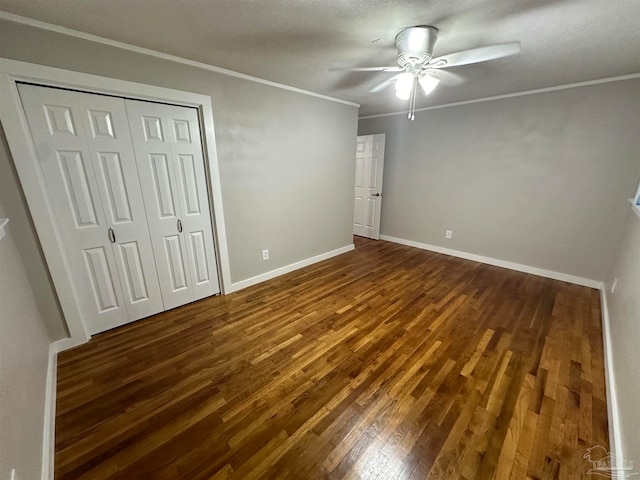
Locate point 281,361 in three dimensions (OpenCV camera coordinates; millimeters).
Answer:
(-293, 926, 1929)

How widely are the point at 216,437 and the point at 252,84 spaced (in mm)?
3031

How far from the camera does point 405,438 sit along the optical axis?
4.54ft

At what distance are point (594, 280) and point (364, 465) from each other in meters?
3.70

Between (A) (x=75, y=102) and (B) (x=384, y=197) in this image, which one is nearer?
(A) (x=75, y=102)

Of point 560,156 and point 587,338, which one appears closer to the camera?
point 587,338

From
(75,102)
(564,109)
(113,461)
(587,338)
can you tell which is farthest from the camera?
(564,109)

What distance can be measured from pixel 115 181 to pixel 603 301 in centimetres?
492

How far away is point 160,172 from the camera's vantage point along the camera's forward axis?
2.31m

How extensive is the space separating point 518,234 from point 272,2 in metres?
3.90

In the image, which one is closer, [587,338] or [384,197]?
[587,338]

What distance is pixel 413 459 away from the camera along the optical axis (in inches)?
50.6

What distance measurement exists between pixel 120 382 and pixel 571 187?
16.1 ft

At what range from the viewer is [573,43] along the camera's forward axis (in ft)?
6.13

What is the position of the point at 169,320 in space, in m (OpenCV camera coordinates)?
(-1.45, 0.77, 2.43)

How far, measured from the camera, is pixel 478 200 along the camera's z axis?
12.5ft

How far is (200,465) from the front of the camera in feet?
4.11

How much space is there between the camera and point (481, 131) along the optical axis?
142 inches

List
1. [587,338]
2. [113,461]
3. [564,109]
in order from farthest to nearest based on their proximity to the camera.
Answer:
[564,109], [587,338], [113,461]

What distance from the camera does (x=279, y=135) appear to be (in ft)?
9.99

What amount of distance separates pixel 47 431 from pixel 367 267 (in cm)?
328

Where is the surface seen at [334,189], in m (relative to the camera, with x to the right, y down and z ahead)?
(0.23, -0.79, 3.94)

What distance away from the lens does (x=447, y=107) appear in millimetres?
3838
